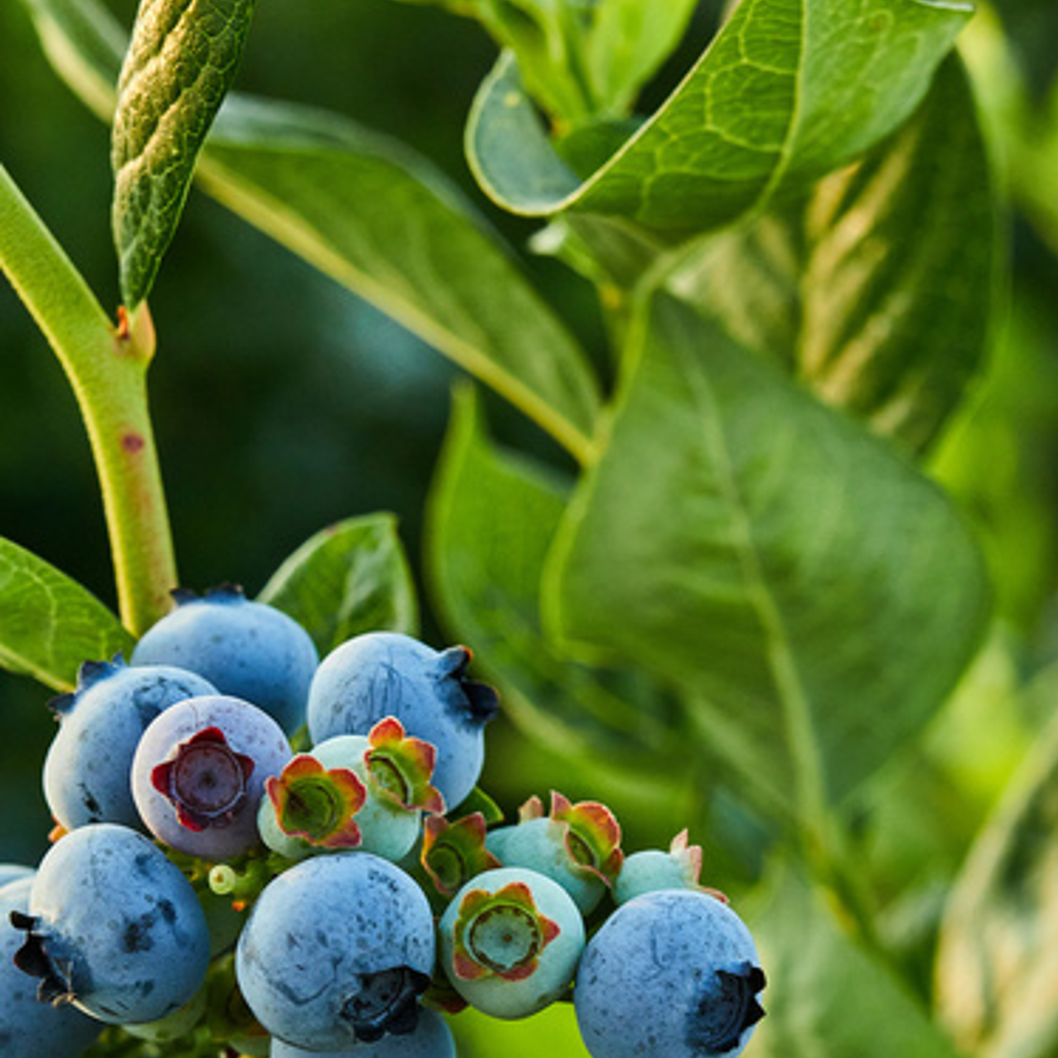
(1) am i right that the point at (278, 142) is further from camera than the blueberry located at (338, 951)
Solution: Yes
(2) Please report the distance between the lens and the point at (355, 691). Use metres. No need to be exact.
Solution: Around 0.25 metres
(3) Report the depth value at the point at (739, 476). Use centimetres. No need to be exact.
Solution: Around 34 centimetres
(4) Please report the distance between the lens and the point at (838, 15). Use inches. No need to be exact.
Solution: Around 11 inches
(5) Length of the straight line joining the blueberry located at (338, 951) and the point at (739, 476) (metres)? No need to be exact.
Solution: Around 0.12 metres
